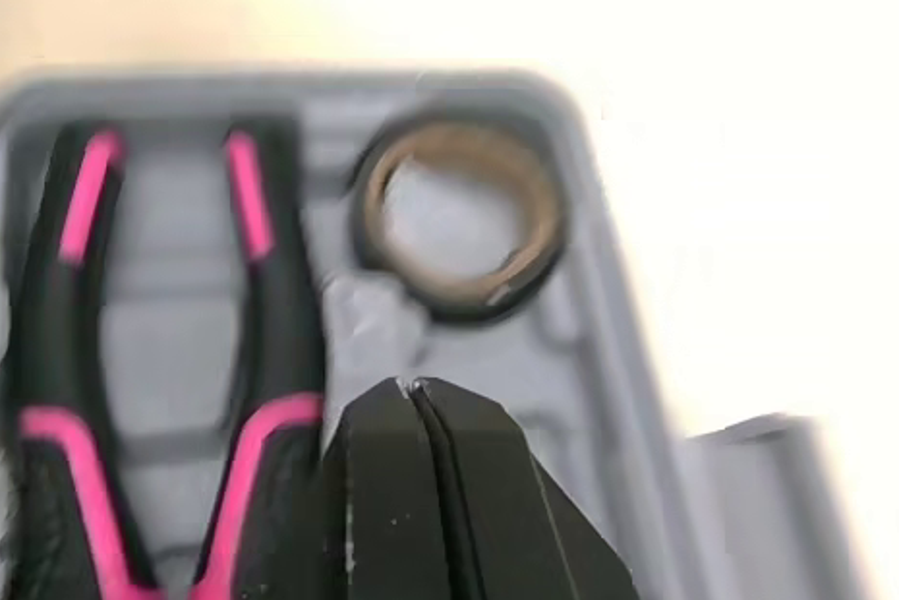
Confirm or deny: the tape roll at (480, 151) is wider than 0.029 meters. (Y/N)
Y
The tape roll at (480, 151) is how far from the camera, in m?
~0.159 meters
